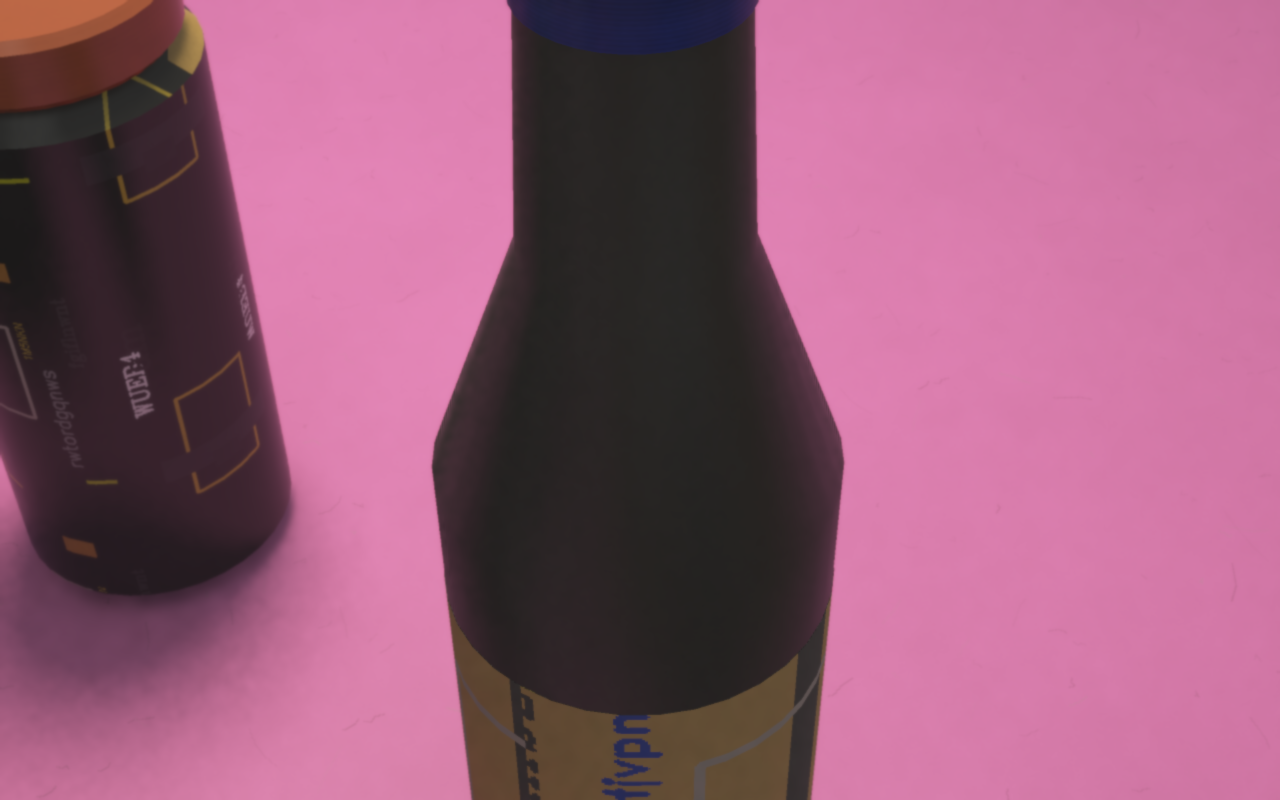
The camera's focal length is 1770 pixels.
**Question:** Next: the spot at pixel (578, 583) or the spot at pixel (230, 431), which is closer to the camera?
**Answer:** spot at pixel (578, 583)

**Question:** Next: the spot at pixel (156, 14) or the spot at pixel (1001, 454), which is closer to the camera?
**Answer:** spot at pixel (156, 14)

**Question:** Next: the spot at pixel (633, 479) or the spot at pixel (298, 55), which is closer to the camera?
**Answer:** spot at pixel (633, 479)

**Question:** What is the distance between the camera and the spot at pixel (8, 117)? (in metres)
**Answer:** 0.329

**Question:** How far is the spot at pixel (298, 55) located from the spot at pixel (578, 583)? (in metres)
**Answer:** 0.402

